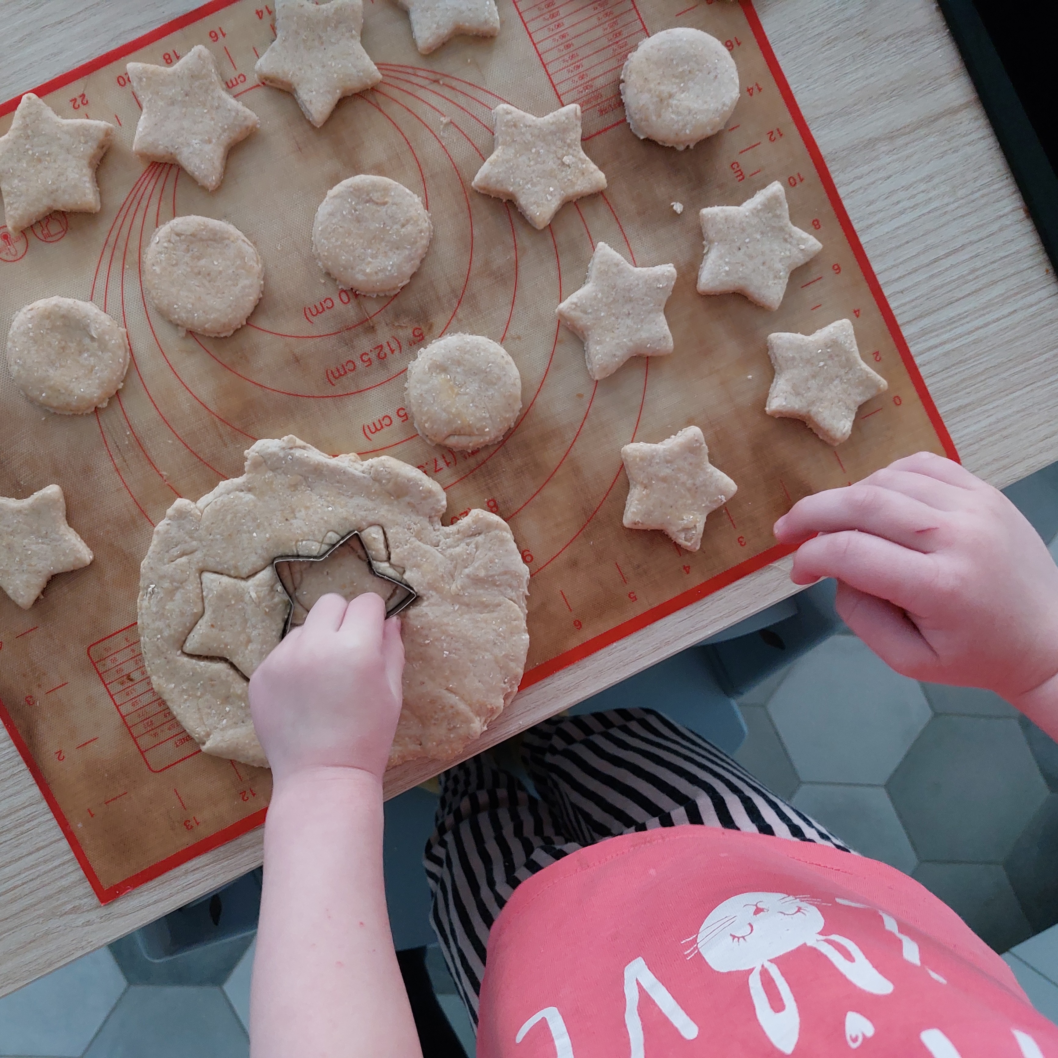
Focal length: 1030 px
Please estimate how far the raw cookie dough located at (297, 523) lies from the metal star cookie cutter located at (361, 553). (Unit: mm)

29 mm

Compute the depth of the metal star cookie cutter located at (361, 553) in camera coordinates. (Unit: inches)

16.5 in

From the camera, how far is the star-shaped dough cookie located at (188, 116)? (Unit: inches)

16.9 in

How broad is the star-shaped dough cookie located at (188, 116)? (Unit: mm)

57 mm

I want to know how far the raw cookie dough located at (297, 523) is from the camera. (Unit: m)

0.420 m

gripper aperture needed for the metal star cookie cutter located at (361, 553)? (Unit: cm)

5.6 cm

